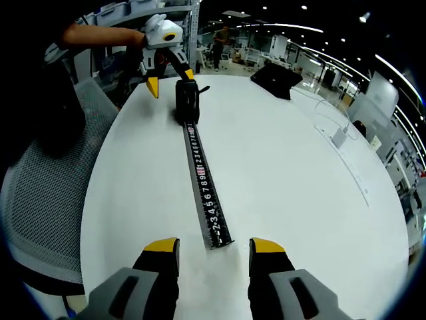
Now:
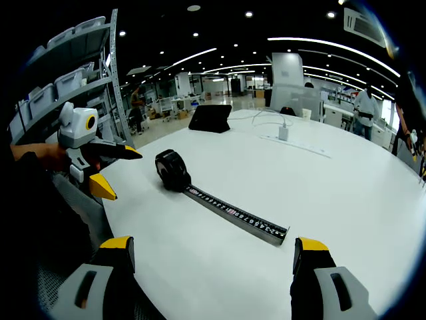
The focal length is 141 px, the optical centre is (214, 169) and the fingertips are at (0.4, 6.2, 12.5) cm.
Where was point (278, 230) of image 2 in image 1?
[222, 233]
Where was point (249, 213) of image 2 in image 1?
[214, 187]
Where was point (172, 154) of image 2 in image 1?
[193, 84]
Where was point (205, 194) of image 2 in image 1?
[197, 138]
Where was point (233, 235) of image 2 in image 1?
[180, 195]
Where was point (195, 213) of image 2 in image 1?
[172, 150]
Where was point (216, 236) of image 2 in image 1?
[166, 184]
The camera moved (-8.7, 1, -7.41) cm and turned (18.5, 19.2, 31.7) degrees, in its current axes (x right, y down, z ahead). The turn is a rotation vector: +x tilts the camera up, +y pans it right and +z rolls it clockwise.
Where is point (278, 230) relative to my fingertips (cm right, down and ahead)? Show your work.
In image 1: (222, 233)
Lens distortion: too large to triangulate
Estimated depth ≈ 18.8 cm
Right of the camera ≈ 10.0 cm
Down from the camera ≈ 9.5 cm
From the fingertips = (right, down, depth) − fingertips = (10.0, 9.5, 18.8) − (0.4, 6.2, 12.5) = (9.6, 3.3, 6.3) cm
Would the fingertips close on that exact spot? no
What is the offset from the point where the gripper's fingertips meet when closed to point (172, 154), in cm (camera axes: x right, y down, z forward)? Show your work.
In image 1: (193, 84)
Lens distortion: too large to triangulate
Estimated depth ≈ 29.9 cm
Right of the camera ≈ -9.2 cm
Down from the camera ≈ -3.3 cm
From the fingertips = (right, down, depth) − fingertips = (-9.2, -3.3, 29.9) − (0.4, 6.2, 12.5) = (-9.6, -9.5, 17.4) cm
Would the fingertips close on that exact spot? no
